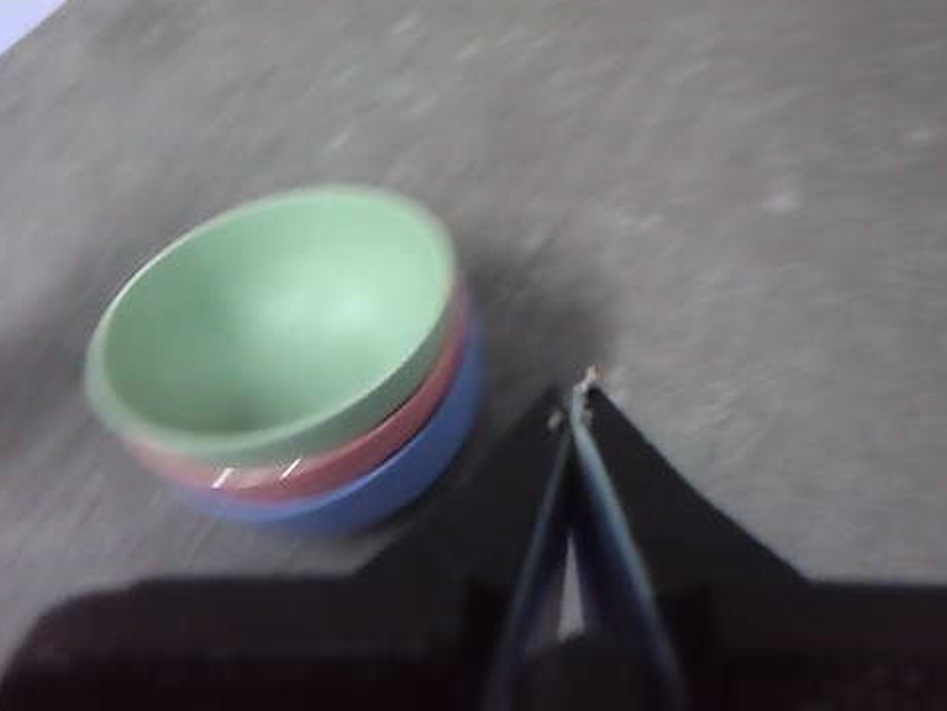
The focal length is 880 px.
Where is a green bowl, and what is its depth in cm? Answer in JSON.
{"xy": [288, 322], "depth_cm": 45.9}
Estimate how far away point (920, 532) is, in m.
0.359
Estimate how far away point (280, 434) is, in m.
0.321
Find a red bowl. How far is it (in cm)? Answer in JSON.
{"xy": [317, 473], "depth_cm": 34.0}
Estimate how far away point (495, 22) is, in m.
0.690
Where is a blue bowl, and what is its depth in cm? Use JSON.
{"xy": [380, 493], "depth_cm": 36.9}
